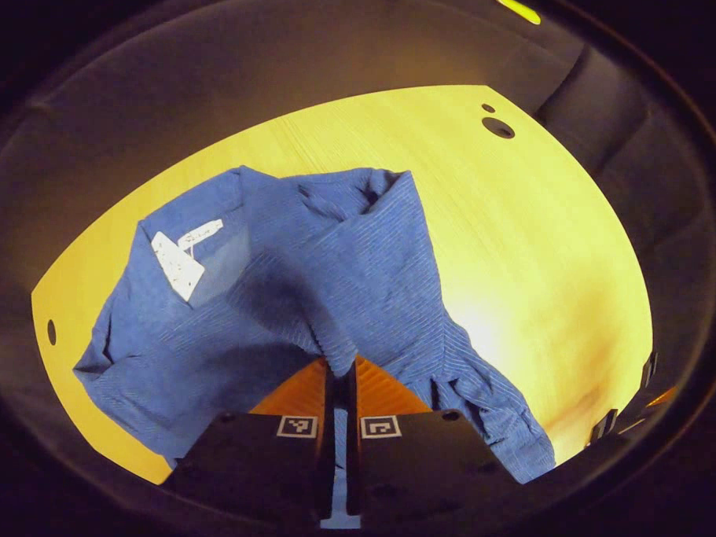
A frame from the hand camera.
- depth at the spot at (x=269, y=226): 21 cm
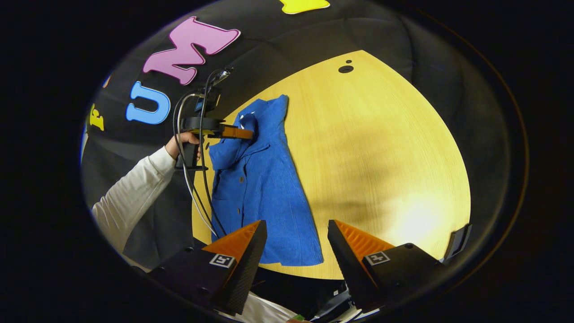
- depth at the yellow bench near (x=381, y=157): 24 cm
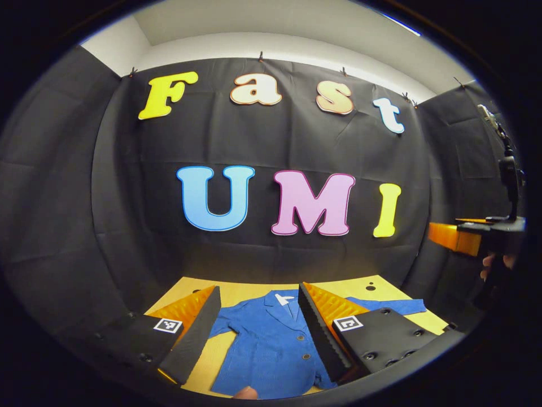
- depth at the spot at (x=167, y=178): 71 cm
